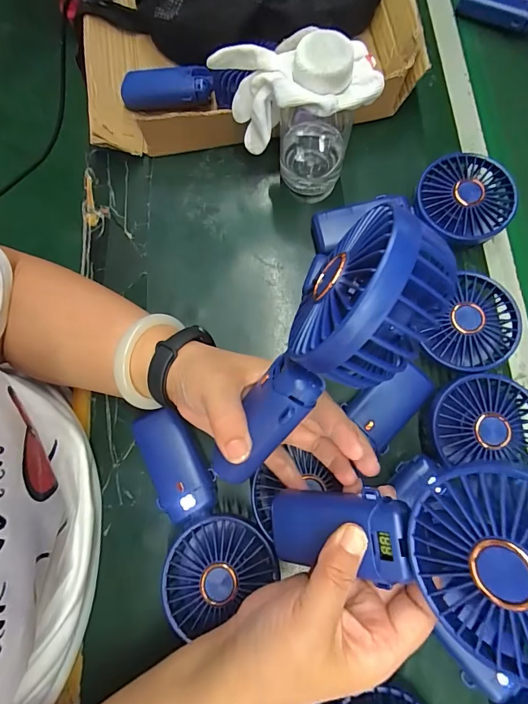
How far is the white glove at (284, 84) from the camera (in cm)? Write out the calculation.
Edge pixels: (231, 112), (367, 48)
Actual size: about 12.3 cm
Apparent size = sqrt((367 - 231)^2 + (112 - 48)^2) = 150 px
Focal length: about 390 px
Depth = focal length * actual size / apparent size = 390 * 12.3 / 150 = 32.0 cm
